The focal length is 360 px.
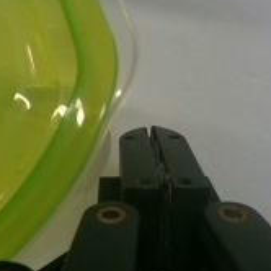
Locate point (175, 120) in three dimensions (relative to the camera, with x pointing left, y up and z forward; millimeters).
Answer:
(-15, 6, 136)

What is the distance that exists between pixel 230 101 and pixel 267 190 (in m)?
0.035

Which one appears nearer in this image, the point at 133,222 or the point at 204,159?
the point at 133,222

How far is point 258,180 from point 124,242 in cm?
7.4

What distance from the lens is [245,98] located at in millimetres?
134

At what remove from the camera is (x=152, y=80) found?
144 mm

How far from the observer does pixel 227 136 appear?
130 millimetres

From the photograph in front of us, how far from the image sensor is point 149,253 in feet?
0.256

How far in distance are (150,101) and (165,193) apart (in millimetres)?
68

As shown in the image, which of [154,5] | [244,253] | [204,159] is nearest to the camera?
[244,253]

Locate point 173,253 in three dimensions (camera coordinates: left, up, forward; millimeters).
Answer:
(-8, -25, 77)

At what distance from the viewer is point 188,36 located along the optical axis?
14.9 cm

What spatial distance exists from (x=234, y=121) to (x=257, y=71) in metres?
0.023

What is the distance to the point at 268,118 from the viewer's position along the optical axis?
0.426 feet

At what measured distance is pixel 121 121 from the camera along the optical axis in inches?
5.05

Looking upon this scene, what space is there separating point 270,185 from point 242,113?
2.8cm

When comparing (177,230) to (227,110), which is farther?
(227,110)

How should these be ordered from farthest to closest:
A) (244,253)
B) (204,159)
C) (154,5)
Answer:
(154,5)
(204,159)
(244,253)

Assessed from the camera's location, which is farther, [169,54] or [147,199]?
[169,54]

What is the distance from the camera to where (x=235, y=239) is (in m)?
0.064

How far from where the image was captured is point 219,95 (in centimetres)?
13.6

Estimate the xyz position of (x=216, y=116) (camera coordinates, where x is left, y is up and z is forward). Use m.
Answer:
(-0.030, 0.007, 0.133)
